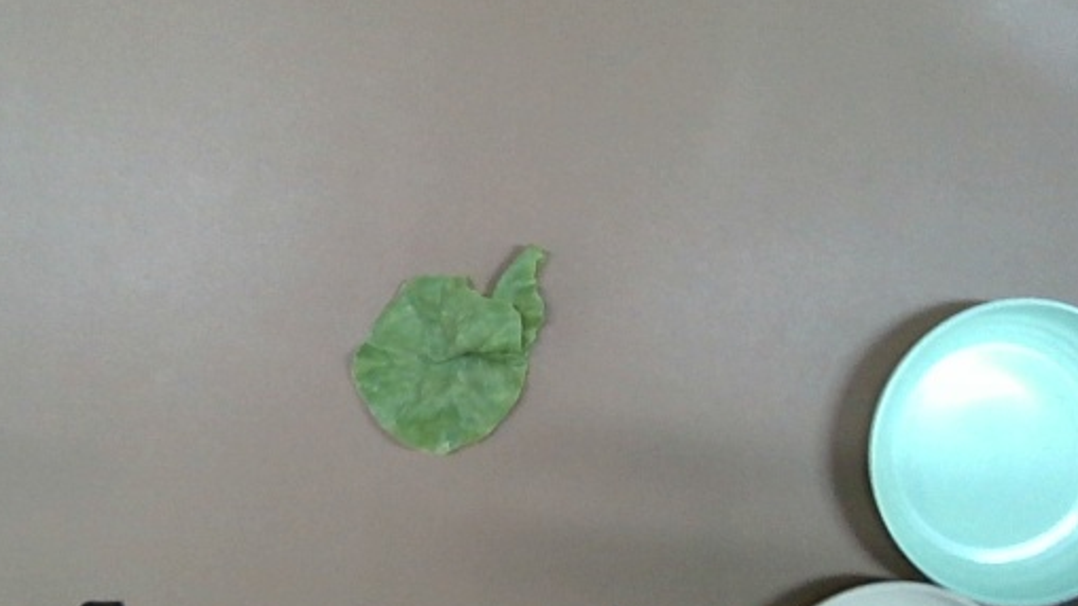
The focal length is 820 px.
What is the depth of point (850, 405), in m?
0.545
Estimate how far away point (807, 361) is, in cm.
54.3
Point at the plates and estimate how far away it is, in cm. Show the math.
Pixel: (992, 458)
Edge pixels: (980, 306), (980, 598)
Apparent size = 598 − 306 = 292 px
Real size ≈ 19.0 cm
Depth = focal length × real size ÷ apparent size = 820 × 19.0 ÷ 292 = 53.4 cm
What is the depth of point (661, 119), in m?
0.536
